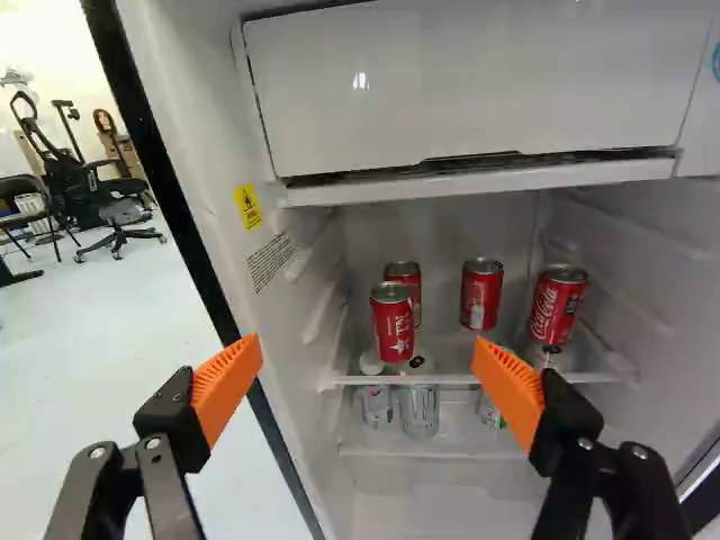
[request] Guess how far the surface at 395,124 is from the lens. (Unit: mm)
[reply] 208
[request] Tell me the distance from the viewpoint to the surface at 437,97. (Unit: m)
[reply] 0.20
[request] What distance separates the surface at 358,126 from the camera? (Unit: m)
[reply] 0.21
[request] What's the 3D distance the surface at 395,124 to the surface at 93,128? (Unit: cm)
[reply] 563
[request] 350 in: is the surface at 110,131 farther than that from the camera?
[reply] no
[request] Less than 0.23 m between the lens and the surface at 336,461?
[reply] no
